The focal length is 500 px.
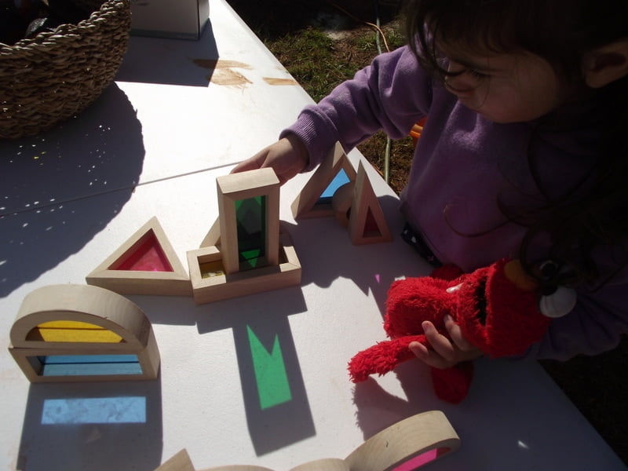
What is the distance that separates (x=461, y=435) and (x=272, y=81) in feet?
2.63

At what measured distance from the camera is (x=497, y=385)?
2.19ft

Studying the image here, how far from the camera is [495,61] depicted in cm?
50

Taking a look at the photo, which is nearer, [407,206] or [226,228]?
[226,228]

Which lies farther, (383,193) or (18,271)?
(383,193)

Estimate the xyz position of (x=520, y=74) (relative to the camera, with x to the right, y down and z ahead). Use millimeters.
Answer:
(210, -163, 511)

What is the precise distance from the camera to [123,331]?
20.9 inches

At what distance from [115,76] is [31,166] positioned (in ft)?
0.95

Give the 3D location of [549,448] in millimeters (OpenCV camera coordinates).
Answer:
(288, 261, 614)

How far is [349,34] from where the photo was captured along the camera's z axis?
211 centimetres

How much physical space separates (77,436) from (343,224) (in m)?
0.48

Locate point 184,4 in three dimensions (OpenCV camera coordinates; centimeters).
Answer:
(-28, -51, 111)

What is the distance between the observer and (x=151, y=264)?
2.31 feet

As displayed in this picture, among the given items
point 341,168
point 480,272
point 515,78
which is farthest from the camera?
point 341,168

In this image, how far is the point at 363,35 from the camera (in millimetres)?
2109

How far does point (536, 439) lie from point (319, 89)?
1445 mm

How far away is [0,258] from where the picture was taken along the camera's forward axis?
0.70 meters

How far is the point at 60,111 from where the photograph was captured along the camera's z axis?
2.76 ft

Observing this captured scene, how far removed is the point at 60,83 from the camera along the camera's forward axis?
784 mm

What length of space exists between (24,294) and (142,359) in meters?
0.22

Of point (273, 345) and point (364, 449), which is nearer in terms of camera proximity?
point (364, 449)

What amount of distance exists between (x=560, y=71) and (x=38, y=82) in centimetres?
71

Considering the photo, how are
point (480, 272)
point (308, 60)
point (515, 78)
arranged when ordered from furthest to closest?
point (308, 60), point (480, 272), point (515, 78)
